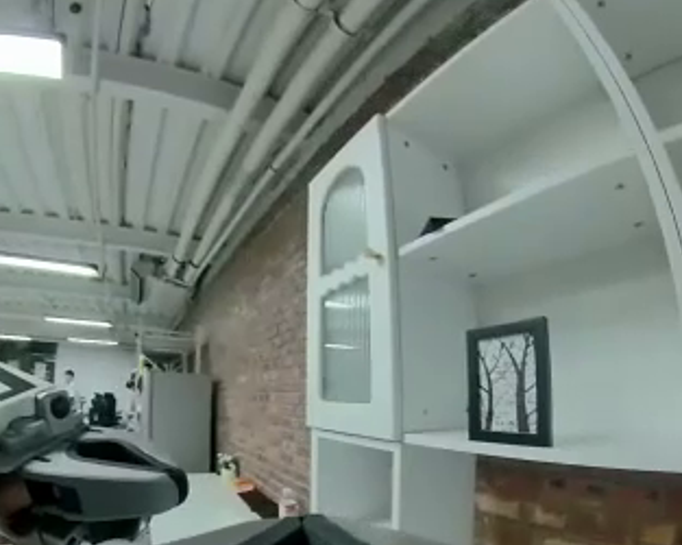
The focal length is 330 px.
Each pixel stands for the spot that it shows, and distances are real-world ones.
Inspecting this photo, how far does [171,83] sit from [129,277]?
2881 millimetres

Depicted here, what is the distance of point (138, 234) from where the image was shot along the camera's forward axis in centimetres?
303.5

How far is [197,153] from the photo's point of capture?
218.7 cm

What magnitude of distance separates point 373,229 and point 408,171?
0.15m

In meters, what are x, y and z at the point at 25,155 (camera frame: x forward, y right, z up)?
(1.784, -2.212, 1.001)

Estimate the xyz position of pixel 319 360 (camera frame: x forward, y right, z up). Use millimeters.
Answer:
(718, -48, -198)

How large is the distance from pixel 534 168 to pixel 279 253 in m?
1.43

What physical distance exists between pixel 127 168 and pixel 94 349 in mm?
2422

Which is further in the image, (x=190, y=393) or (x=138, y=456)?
(x=190, y=393)

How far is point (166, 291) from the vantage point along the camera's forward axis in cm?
356.6

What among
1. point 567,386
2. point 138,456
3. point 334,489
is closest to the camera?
point 138,456

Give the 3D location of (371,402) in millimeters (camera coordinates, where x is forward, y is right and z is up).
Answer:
(540, 57, -223)

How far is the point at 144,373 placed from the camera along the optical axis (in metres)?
2.25

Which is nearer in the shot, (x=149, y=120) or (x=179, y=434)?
(x=149, y=120)

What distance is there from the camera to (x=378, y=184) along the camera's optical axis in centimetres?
65.7

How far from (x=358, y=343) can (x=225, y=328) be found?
7.107 feet

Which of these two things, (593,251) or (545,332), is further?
(593,251)

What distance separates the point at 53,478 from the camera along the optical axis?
0.416 feet

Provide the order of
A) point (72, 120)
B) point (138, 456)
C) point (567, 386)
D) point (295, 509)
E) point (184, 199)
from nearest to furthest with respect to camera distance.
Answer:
point (138, 456), point (567, 386), point (295, 509), point (72, 120), point (184, 199)

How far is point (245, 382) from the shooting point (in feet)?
6.49

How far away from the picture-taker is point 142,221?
2.96 metres

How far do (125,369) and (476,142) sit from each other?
420.3cm

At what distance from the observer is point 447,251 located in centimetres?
56.3
